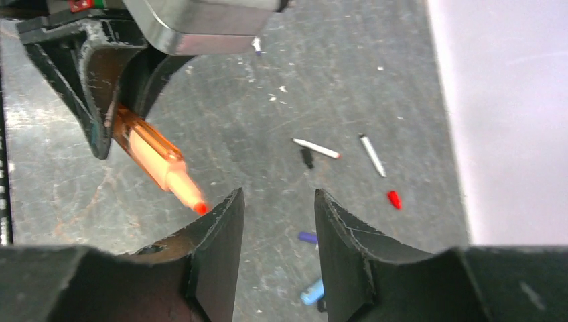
I need to center on the blue marker located at x=312, y=294. Shift left or right?
Answer:
Right.
Left or right of the claw is the orange marker located at x=149, y=147?
Answer:
Left.
if the hand moves 6 centimeters straight ahead, does it still fall short of the orange marker located at x=149, y=147
Answer:
No.
